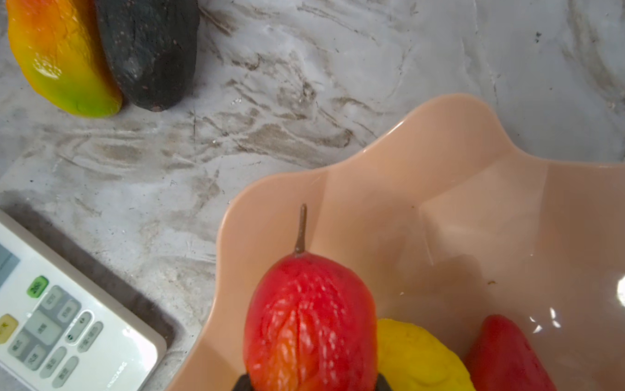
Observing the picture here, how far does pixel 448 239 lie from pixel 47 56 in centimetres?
22.4

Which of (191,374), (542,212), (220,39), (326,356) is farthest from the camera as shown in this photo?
(220,39)

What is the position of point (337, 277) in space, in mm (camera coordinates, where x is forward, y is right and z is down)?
(88, 7, 22)

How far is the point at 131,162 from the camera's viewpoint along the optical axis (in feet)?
0.626

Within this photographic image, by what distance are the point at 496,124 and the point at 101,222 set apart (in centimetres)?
21.6

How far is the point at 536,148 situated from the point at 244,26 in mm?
201

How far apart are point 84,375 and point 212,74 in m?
0.174

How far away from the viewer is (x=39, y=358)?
15.8 cm

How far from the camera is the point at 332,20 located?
0.207 meters

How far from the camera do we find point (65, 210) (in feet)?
0.610

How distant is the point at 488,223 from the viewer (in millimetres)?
165

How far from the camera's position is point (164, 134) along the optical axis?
194mm

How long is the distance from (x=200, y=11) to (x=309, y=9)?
0.228 feet

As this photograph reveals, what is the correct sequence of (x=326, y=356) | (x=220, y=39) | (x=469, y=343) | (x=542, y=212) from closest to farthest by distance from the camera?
1. (x=326, y=356)
2. (x=542, y=212)
3. (x=469, y=343)
4. (x=220, y=39)

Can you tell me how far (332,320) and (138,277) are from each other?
0.495 feet

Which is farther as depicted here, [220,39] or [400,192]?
[220,39]

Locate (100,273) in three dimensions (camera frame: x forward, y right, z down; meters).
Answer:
(0.182, -0.125, 0.044)

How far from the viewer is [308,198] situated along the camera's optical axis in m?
0.141

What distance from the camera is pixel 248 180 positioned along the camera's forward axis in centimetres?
19.3

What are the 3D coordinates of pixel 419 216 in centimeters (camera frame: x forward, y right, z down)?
(17.0, 5.8, 1.1)

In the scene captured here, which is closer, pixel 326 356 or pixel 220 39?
pixel 326 356

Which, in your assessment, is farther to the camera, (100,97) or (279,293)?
(100,97)

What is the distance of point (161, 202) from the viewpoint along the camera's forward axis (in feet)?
0.620
